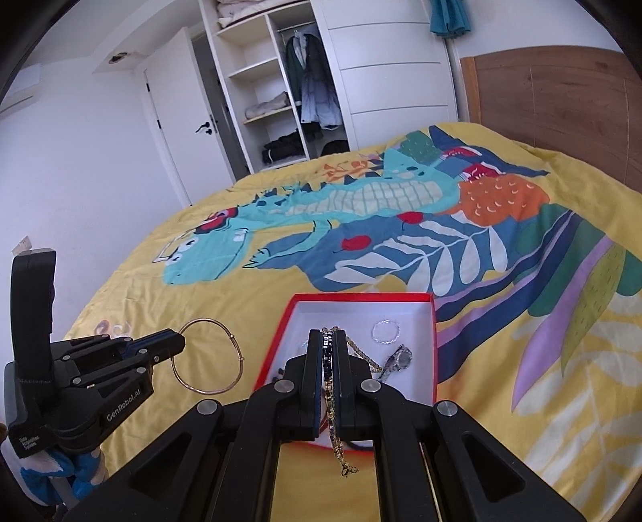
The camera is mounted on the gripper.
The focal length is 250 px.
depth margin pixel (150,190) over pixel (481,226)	139.0 cm
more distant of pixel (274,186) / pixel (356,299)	Pixel (274,186)
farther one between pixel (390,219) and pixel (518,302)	Pixel (390,219)
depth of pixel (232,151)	172.3 cm
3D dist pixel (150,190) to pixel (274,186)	173.5 cm
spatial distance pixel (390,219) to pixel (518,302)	32.9 cm
